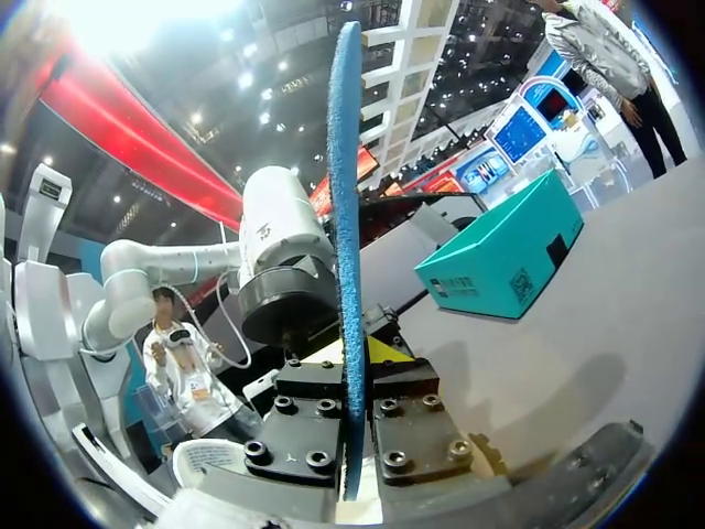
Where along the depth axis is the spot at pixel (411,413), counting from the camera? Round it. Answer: 6 cm
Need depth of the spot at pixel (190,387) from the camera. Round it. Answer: 92 cm
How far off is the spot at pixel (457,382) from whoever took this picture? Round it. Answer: 27 cm
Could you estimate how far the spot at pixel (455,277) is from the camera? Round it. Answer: 43 cm
